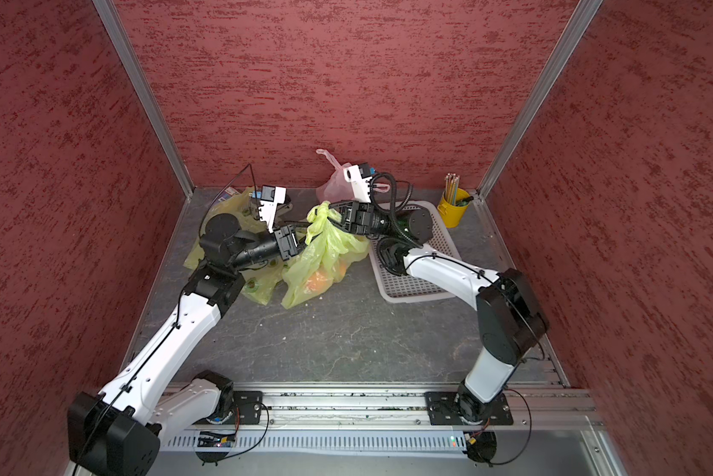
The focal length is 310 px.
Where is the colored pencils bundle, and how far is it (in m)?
(452, 180), 1.024 m
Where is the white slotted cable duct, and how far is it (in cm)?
(183, 440), 71.6 cm
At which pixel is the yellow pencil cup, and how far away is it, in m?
(453, 216), 1.071 m
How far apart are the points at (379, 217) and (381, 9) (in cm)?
53.9
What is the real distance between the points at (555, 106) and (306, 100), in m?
0.735
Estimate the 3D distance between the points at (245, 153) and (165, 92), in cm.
30.9
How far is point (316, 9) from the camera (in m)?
0.774
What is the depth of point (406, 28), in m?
0.803
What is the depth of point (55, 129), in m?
0.643
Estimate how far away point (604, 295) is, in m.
0.737
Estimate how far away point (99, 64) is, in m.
0.769
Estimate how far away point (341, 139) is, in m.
1.082
